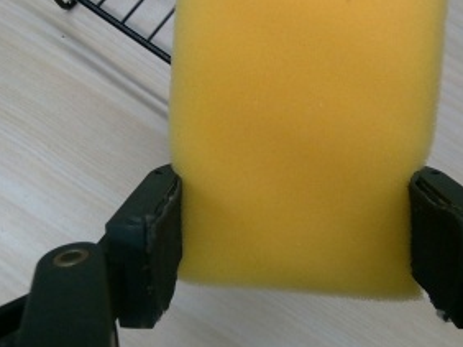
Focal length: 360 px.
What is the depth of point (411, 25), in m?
0.09
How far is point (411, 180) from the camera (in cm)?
9.1
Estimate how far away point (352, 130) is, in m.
0.09
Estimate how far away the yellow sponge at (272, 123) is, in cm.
9.3
